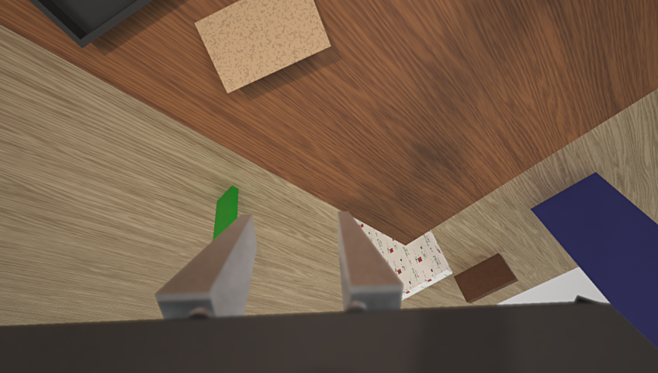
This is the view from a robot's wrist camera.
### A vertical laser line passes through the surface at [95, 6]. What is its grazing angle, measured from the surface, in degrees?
90°

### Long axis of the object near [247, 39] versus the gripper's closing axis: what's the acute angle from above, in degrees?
20°

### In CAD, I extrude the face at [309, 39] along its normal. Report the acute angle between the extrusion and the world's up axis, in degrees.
33°

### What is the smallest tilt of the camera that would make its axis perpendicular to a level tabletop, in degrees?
46°

